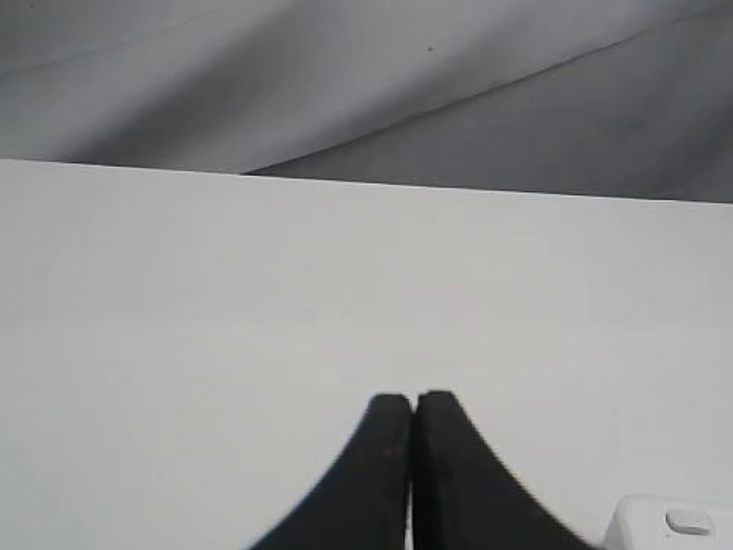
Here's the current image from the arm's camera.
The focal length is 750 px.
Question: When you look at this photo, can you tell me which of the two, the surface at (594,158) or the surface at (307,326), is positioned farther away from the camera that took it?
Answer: The surface at (594,158) is the farther one.

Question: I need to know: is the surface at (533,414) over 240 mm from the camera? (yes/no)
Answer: yes

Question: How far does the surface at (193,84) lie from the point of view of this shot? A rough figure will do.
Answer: It's 882 mm away.

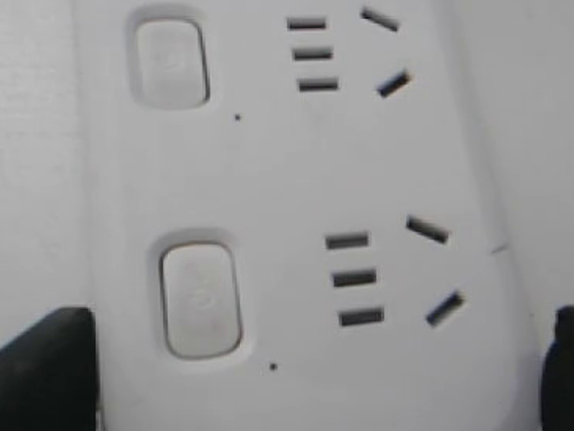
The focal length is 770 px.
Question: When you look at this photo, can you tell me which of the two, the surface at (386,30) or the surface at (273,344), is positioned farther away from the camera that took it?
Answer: The surface at (386,30) is the farther one.

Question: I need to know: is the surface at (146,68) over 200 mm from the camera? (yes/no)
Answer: no

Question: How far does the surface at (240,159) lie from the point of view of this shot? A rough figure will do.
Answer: It's 122 mm away.

